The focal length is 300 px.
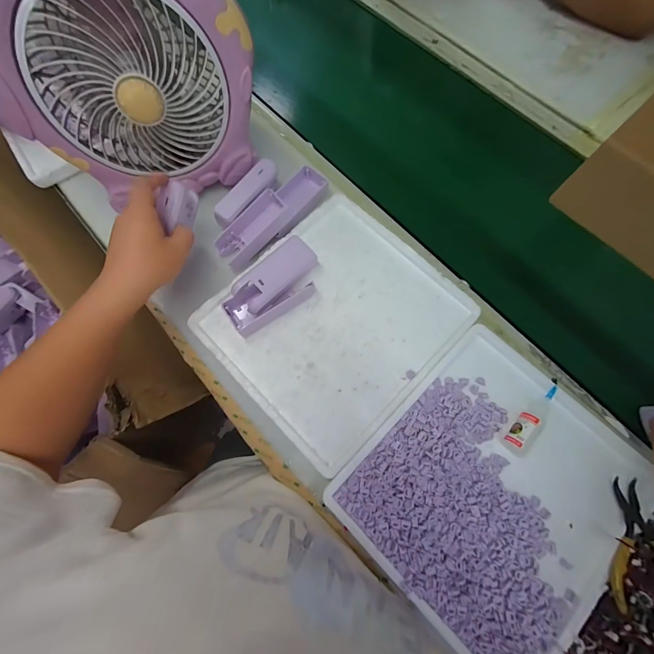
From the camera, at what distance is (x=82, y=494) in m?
0.25

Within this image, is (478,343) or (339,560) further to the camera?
(478,343)

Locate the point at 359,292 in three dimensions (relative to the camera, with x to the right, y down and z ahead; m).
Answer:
(0.042, -0.045, 0.390)

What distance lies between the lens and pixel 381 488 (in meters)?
0.32

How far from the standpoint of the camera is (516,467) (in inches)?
12.84

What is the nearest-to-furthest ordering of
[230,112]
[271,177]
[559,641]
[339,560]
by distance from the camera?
1. [339,560]
2. [559,641]
3. [230,112]
4. [271,177]

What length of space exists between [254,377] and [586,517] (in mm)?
386

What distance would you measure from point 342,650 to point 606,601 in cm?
29.1

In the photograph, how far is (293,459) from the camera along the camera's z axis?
34.9 centimetres

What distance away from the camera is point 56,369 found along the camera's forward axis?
0.28 m

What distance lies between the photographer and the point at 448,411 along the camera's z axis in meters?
0.34

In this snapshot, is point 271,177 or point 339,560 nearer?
point 339,560

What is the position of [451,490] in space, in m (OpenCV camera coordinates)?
(0.132, 0.173, 0.318)

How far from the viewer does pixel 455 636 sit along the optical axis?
0.938 feet

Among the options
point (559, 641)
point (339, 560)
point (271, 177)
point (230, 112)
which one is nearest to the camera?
point (339, 560)

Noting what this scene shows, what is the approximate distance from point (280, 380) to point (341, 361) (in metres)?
0.08

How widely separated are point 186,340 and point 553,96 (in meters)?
0.71

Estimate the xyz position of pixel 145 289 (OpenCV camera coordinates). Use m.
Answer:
(-0.185, -0.039, 0.307)

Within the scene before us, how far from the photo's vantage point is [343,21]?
0.66 meters

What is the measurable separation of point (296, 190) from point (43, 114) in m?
0.28

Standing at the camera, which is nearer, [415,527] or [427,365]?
[415,527]

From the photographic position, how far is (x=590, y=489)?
325 millimetres

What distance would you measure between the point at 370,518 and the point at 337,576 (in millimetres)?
100
